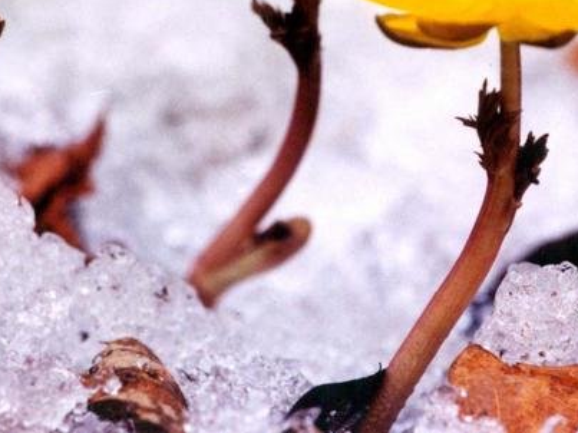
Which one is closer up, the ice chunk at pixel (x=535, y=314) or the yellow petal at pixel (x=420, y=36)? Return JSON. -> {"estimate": "yellow petal"}
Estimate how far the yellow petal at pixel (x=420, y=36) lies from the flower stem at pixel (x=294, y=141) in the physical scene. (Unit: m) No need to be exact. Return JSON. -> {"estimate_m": 0.06}
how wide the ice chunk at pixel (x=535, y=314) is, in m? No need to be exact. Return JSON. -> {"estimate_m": 0.01}
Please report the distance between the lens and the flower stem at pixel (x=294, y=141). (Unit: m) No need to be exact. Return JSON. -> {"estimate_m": 0.23}
